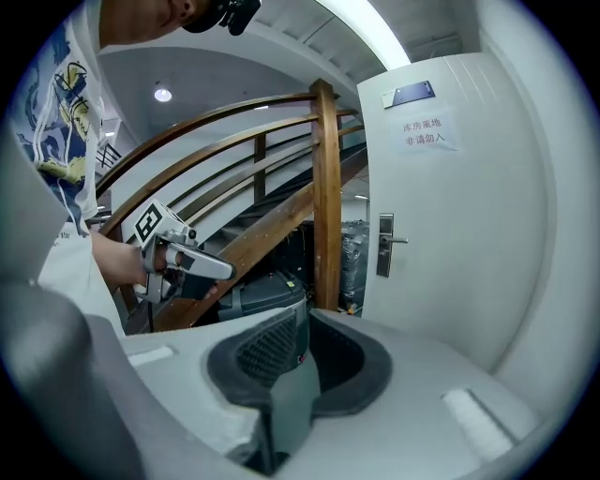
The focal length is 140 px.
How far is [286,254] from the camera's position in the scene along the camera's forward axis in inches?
54.79

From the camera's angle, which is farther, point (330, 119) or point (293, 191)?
point (293, 191)

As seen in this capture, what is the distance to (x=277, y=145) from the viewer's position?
2.120 metres

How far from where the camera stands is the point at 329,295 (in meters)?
1.004

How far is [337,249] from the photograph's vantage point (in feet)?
3.291

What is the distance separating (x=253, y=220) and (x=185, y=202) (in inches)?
42.27

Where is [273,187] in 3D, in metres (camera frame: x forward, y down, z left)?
(2.173, -0.806, 0.439)

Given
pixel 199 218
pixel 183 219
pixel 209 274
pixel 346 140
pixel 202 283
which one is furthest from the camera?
pixel 346 140

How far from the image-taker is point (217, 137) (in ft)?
5.174

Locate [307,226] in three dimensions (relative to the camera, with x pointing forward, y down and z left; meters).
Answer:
(1.418, -0.119, -0.073)

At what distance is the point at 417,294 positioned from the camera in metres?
0.529

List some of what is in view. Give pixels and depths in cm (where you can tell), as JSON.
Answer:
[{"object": "dark case", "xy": [267, 292], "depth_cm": 76.1}, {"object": "upright wooden post", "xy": [326, 187], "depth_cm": 91.0}, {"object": "paper notice", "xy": [429, 131]}, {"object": "lever handle", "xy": [397, 240], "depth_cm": 55.6}, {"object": "white door", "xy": [451, 244]}]

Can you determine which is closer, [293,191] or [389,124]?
[389,124]

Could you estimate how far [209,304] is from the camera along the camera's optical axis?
25.93 inches

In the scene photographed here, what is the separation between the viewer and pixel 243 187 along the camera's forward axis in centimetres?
185.9

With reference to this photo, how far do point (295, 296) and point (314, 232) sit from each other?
1.555ft

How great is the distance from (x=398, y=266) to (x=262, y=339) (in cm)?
74.4

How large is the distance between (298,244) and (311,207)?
498 mm
